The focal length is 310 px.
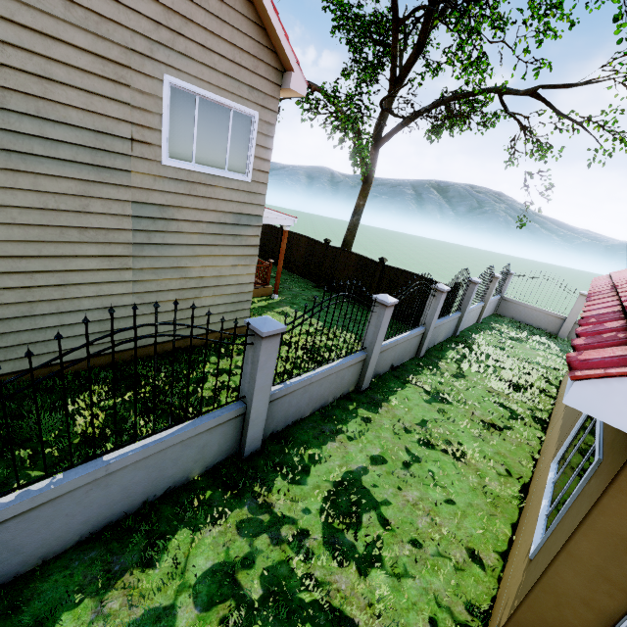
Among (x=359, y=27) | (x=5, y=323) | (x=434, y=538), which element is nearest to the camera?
(x=434, y=538)

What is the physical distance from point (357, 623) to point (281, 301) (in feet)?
32.0

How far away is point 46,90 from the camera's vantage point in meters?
4.36

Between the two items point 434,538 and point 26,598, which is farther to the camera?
point 434,538

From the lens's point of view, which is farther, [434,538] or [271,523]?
[434,538]

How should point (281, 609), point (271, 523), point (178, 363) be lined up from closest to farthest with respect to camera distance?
point (281, 609), point (271, 523), point (178, 363)

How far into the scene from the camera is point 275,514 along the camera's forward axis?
4.32 metres

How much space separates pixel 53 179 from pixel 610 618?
8.06 meters

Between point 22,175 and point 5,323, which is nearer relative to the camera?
point 22,175

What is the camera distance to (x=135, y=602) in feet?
10.4

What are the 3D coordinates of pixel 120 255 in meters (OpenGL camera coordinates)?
(-3.59, 1.08, -5.82)

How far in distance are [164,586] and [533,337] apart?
16049 mm

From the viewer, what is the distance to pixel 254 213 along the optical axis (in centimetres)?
758

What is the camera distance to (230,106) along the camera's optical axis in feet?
20.4

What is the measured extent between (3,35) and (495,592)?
9.32 meters

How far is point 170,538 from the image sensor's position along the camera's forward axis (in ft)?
12.4

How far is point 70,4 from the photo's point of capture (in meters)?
4.21

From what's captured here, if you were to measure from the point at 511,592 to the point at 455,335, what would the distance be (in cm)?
995

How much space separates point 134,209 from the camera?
5703mm

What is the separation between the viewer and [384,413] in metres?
6.91

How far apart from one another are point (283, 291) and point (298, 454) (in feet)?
28.6

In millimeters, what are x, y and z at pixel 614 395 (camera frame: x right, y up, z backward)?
(1984, -539, -2064)

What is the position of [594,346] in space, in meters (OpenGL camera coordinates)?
(2.33, -0.27, -2.61)
